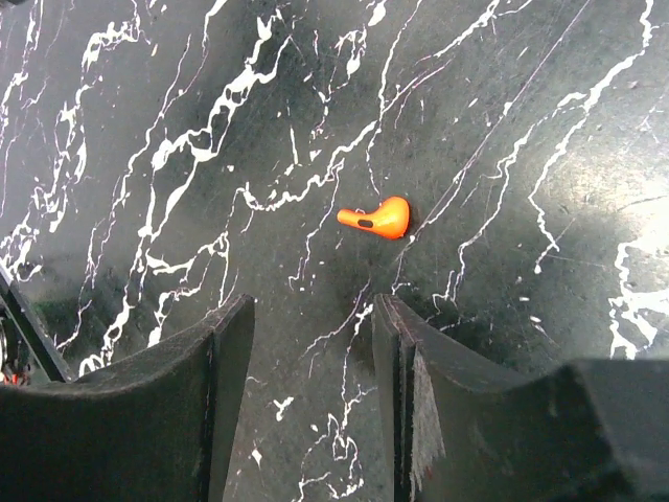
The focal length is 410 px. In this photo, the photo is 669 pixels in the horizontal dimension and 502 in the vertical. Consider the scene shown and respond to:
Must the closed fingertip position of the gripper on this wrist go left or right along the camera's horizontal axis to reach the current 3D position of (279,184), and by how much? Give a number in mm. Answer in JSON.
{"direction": "left", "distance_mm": 19}

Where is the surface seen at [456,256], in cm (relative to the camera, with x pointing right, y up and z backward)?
(4.7, -0.1, -15.9)

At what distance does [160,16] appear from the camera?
0.794 feet

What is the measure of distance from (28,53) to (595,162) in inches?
15.75

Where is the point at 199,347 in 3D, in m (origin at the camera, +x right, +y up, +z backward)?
(-0.030, -0.021, -0.091)

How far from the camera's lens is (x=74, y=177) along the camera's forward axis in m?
0.294

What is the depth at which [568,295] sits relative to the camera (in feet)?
0.460

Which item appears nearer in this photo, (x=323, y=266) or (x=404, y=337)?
(x=404, y=337)

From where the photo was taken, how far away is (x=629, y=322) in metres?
0.131

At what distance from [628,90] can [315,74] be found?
0.122 meters

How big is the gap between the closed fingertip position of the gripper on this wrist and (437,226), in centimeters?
5.7

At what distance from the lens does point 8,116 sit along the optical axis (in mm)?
342

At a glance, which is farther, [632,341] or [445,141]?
[445,141]

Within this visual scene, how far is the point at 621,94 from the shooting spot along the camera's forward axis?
131 millimetres

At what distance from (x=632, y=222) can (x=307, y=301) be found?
0.130 metres

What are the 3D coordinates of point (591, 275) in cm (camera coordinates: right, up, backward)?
(8.6, -0.7, -13.6)

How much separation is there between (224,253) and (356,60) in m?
0.117

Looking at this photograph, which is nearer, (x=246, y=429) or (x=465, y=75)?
(x=465, y=75)

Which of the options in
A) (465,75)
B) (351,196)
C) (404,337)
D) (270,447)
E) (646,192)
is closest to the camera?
(404,337)

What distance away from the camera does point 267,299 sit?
20.7cm

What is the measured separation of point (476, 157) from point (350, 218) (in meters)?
0.054

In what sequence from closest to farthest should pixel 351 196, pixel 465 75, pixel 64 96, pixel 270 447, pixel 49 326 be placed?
pixel 465 75, pixel 351 196, pixel 270 447, pixel 64 96, pixel 49 326

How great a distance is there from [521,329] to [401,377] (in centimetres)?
7.3

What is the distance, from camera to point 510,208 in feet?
0.487

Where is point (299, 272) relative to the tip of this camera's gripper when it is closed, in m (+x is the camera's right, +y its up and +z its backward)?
(-0.009, 0.008, -0.047)

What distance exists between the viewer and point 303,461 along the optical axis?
198 mm

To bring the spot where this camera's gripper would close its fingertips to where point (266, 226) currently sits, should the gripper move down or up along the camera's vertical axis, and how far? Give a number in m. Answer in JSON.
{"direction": "up", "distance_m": 0.031}
